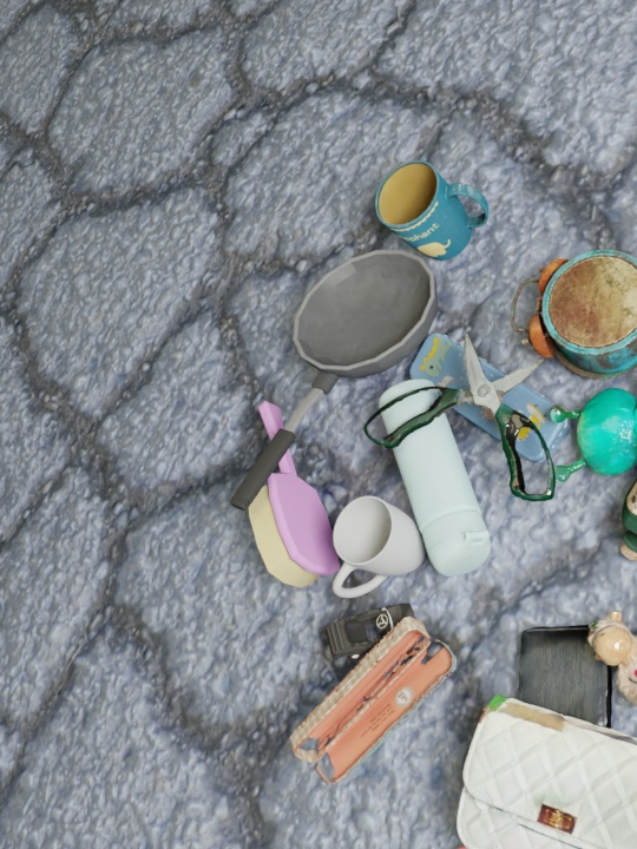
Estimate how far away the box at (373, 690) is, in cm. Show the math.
Edge pixels: (305, 762), (434, 638)
Physical span ~ 17.9 cm
Span in pixels = sqrt((434 - 305)**2 + (762 - 638)**2) = 179 px
Focal length ~ 1080 px
Depth = focal length * physical span / span in pixels = 1080 * 17.9 / 179 = 108.0 cm
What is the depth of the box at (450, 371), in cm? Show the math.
Edge pixels: (418, 350), (556, 443)
Physical span ~ 17.7 cm
Span in pixels = sqrt((556 - 418)**2 + (443 - 350)**2) = 166 px
Depth = focal length * physical span / span in pixels = 1080 * 17.7 / 166 = 115.2 cm
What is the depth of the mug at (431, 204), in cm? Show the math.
Edge pixels: (387, 176), (471, 237)
Physical span ~ 11.7 cm
Span in pixels = sqrt((471 - 387)**2 + (237 - 176)**2) = 104 px
Depth = focal length * physical span / span in pixels = 1080 * 11.7 / 104 = 121.5 cm
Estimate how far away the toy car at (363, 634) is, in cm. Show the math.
Edge pixels: (325, 641), (413, 615)
Physical span ~ 9.3 cm
Span in pixels = sqrt((413 - 325)**2 + (641 - 615)**2) = 92 px
Depth = focal length * physical span / span in pixels = 1080 * 9.3 / 92 = 109.2 cm
